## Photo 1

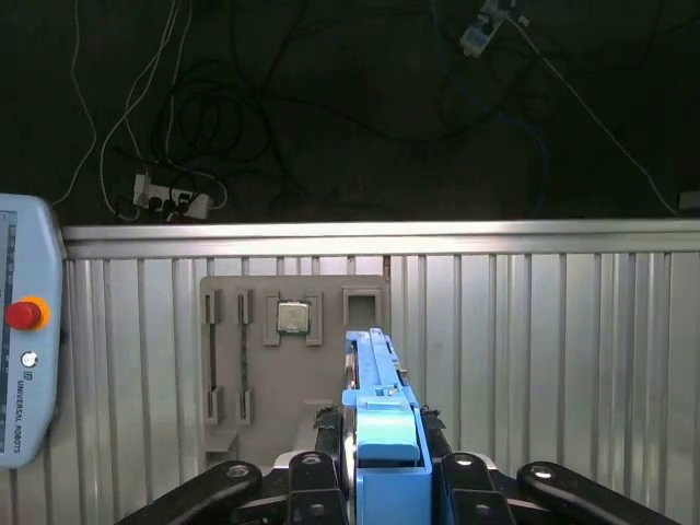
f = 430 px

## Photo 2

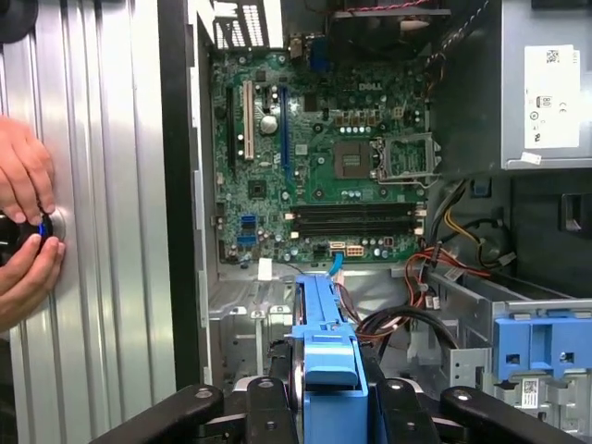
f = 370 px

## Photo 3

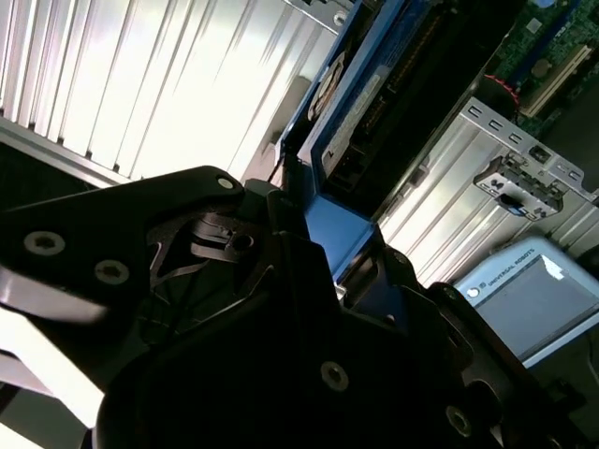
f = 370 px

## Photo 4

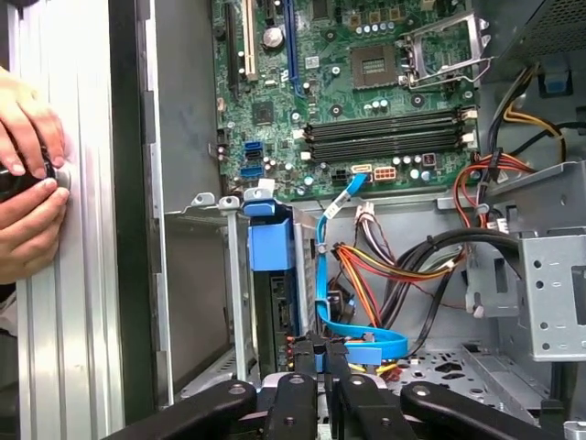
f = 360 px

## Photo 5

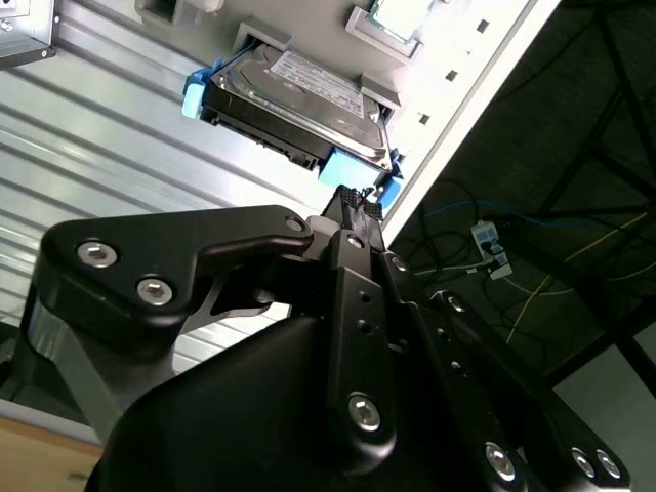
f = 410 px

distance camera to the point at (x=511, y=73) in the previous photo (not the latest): 0.3 m.
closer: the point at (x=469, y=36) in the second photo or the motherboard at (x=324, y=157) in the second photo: The point at (x=469, y=36) in the second photo.
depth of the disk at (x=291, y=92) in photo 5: 0.2 m.
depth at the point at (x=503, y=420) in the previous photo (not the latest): 0.1 m.
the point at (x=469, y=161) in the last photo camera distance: 1.2 m.
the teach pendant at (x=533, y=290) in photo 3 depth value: 0.5 m.
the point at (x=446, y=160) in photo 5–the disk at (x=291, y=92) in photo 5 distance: 0.2 m.
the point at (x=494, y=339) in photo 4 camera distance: 0.3 m.
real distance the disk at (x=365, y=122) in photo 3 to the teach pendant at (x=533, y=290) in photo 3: 0.6 m.
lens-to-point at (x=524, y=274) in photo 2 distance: 0.4 m.
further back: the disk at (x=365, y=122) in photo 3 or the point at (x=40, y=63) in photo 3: The point at (x=40, y=63) in photo 3.
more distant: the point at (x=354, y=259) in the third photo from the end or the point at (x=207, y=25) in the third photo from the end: The point at (x=207, y=25) in the third photo from the end.
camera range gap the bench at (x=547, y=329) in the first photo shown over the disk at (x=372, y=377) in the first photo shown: 0.3 m.
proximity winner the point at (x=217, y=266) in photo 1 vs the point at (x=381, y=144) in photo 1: The point at (x=217, y=266) in photo 1.
